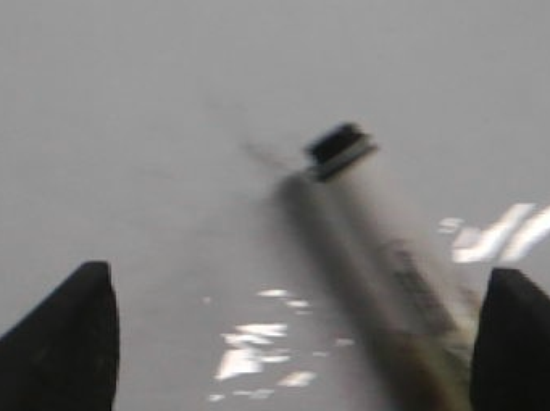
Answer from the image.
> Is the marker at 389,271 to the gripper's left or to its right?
Right.
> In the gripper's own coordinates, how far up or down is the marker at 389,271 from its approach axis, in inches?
1.3 inches down.
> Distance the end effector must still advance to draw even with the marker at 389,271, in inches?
2.6 inches.
